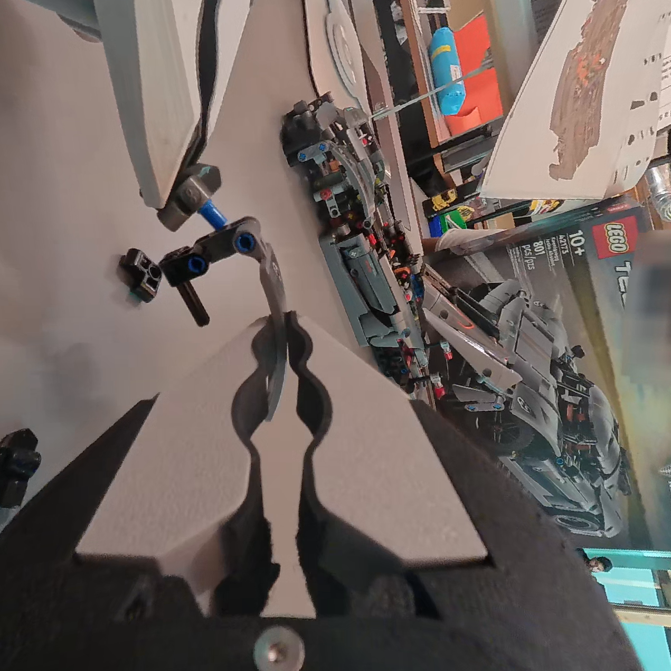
How far are the spot at pixel [192, 457] and the spot at pixel [429, 635] from each other?
A. 1 inch
B. 2 inches

B. 2 inches

How far are the spot at pixel [196, 182] and the spot at pixel [582, 171] from each other?
A. 114 inches
B. 20 inches
C. 64 inches
D. 36 inches

B. 20 inches

How far are the spot at pixel [165, 201] and the spot at pixel [465, 327] from each other?
A. 4 inches
B. 9 inches
C. 6 inches
D. 12 inches

D. 12 inches

How far back from the lens is the spot at pixel [165, 201]?
A. 8 inches
B. 3 inches
C. 5 inches
D. 2 inches

C. 5 inches

